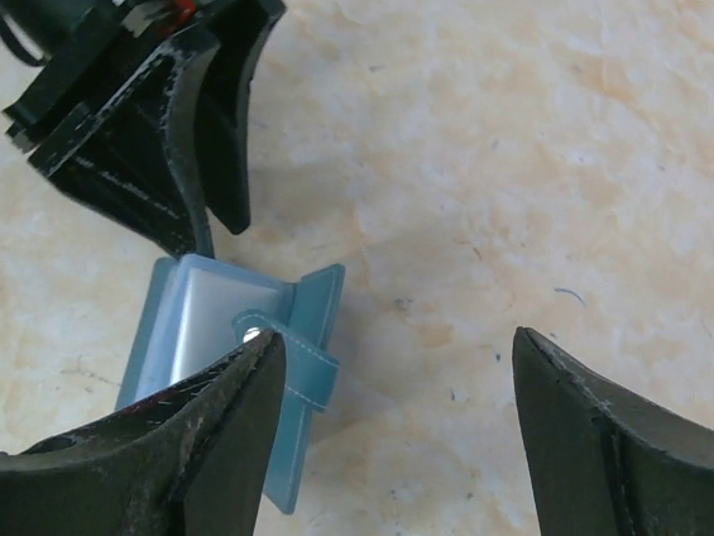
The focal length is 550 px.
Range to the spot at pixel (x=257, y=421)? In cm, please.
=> 12.2 cm
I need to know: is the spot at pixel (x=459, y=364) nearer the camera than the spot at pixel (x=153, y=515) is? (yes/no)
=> No
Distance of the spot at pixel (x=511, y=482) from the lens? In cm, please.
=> 29.0 cm
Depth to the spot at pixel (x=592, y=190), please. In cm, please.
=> 33.1 cm
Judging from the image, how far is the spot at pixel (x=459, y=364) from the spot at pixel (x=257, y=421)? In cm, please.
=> 20.1 cm
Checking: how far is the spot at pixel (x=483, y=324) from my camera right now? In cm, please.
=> 31.1 cm
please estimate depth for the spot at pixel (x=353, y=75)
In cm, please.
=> 35.1 cm
